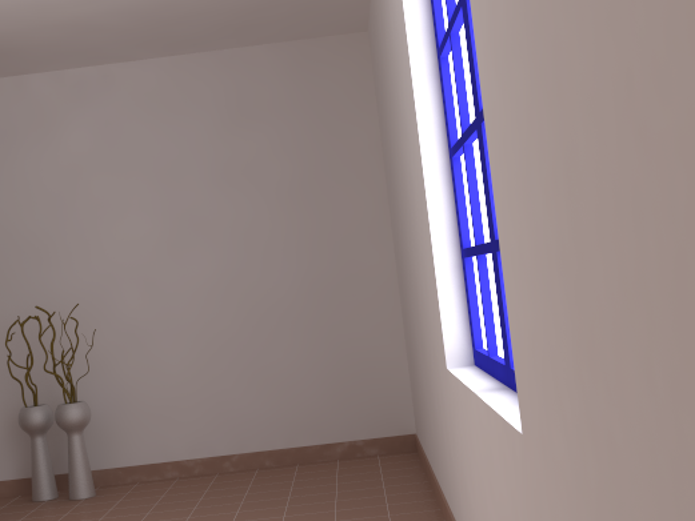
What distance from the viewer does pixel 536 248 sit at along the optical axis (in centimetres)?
186

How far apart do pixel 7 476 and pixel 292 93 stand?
2.85 m

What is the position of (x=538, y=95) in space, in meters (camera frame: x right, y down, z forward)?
(0.27, -0.23, 1.69)

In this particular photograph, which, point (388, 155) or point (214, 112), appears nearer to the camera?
point (388, 155)

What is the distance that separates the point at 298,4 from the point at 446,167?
243 centimetres

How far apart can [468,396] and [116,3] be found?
3.19 meters

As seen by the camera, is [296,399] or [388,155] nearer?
[388,155]

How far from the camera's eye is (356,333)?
7.00m

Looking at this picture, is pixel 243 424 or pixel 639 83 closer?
pixel 639 83

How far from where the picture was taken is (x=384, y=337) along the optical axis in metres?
7.00

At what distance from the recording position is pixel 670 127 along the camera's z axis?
3.48 ft

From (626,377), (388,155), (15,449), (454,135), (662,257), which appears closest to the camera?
(662,257)

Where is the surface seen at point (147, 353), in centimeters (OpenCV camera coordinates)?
(-119, 56, 699)

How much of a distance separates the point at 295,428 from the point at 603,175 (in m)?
5.78

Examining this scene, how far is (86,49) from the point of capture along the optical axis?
657 centimetres

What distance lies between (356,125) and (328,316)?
1.14 metres

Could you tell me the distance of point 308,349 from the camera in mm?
6999

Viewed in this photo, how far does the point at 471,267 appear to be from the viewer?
3954mm

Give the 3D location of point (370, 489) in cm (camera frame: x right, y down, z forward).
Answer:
(11, 114, 586)

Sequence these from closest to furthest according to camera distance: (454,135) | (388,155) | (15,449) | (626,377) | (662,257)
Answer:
(662,257), (626,377), (454,135), (388,155), (15,449)

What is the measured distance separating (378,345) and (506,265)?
4.79 m

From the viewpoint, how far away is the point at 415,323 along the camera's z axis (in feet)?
18.5

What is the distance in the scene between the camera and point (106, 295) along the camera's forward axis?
7002mm
